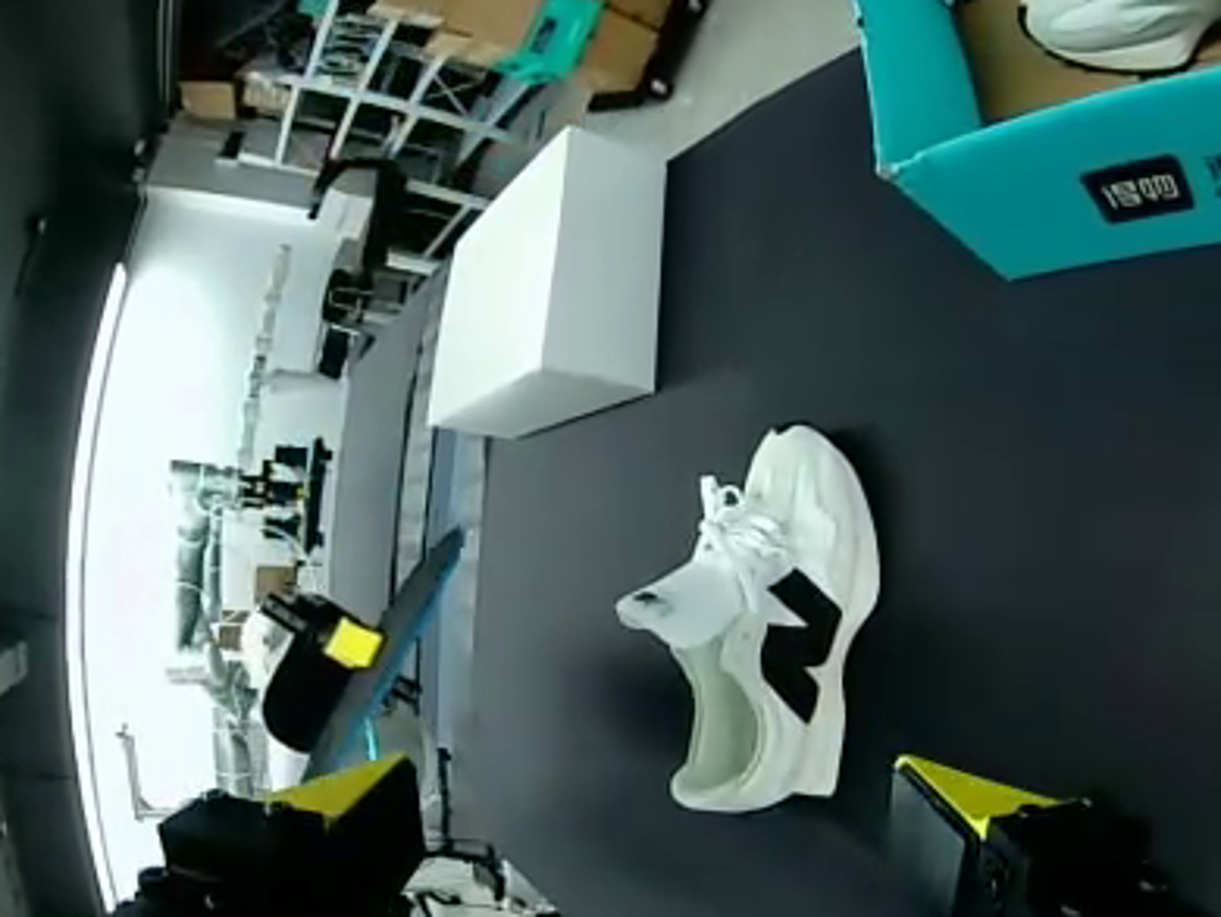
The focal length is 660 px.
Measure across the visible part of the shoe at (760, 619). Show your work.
True size ≈ 24.2 cm
Edge pixels: (722, 486), (810, 793)
Apparent size = √((810 − 722)² + (793 − 486)²) = 319 px
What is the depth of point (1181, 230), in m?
0.257
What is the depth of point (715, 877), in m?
0.563
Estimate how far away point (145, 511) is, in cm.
352.8
